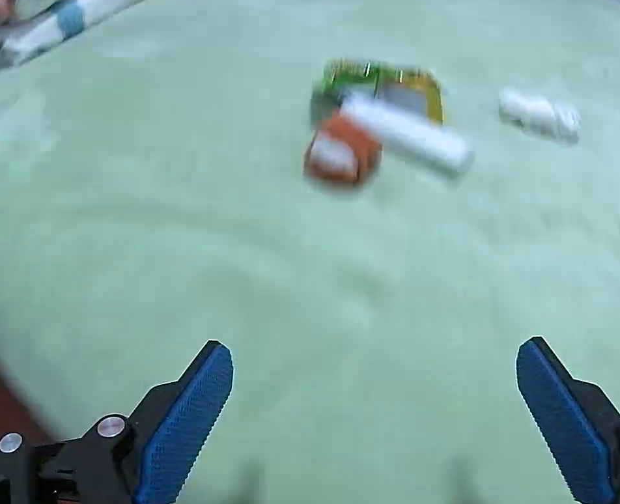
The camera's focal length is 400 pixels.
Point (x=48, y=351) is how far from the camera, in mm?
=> 212 millimetres
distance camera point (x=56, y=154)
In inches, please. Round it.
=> 14 inches
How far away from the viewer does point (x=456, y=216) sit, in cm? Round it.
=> 26 centimetres
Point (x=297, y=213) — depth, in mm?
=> 269 millimetres
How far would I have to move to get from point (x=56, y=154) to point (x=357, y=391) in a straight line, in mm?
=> 379 millimetres
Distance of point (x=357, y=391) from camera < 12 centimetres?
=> No
